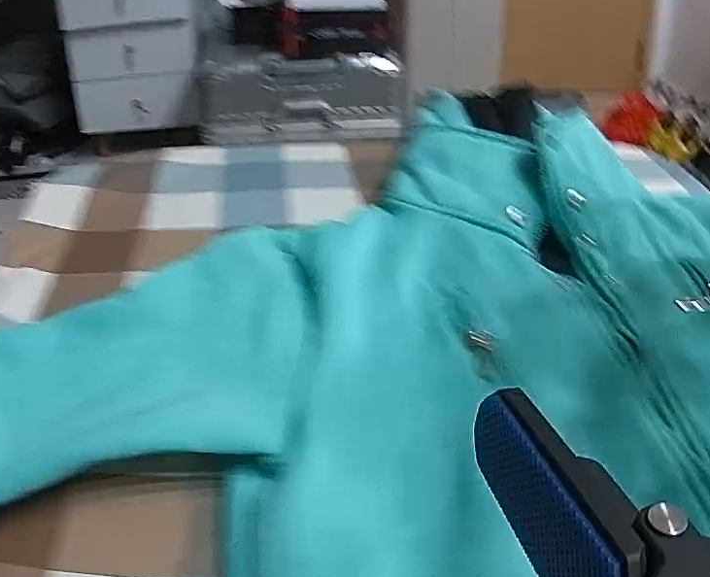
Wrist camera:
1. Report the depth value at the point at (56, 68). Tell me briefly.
4.6 feet or so.
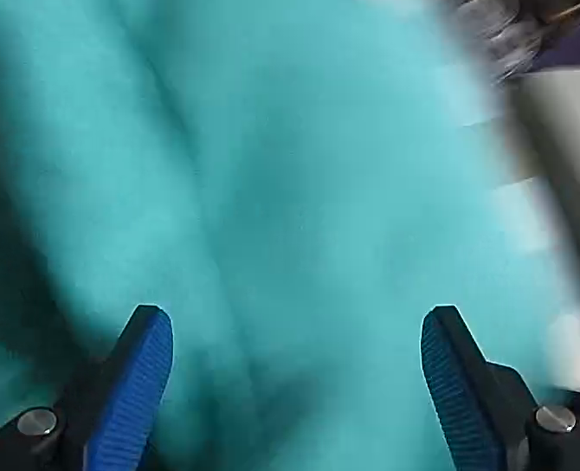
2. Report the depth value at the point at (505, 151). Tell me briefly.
1.4 feet or so.
